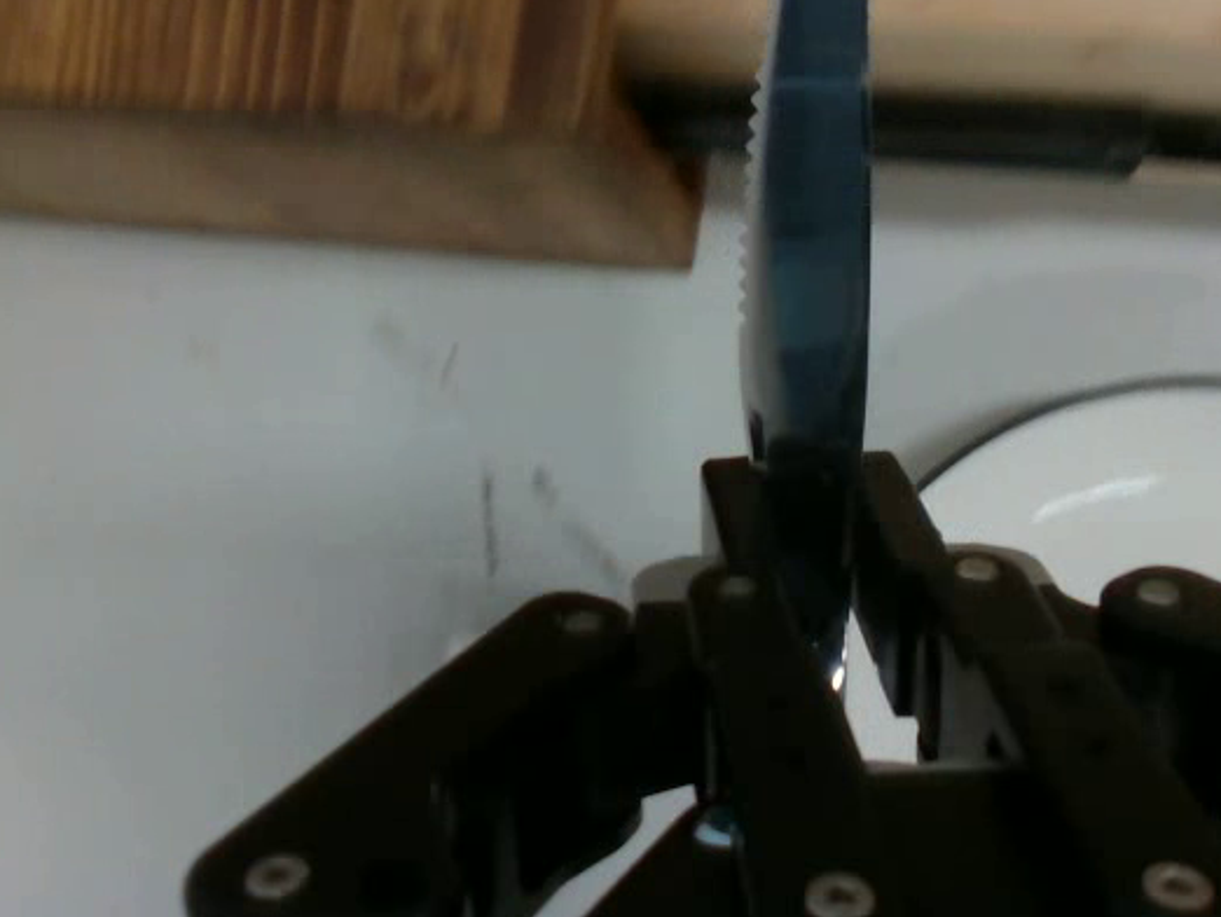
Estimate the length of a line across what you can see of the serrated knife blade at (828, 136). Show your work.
True size ~ 1.4 cm
Endpoints: (753, 134), (872, 138)
Size in the image = sqrt((872 - 753)**2 + (138 - 134)**2) = 119 px
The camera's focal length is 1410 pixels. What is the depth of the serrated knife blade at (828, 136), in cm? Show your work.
Depth = focal length * true size / size in the image = 1410 * 1.4 / 119 = 16.6 cm
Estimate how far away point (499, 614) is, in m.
0.40
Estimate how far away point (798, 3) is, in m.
0.16
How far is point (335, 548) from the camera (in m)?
0.41
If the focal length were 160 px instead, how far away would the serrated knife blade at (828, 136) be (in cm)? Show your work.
Depth = focal length * true size / size in the image = 160 * 1.4 / 119 = 1.9 cm
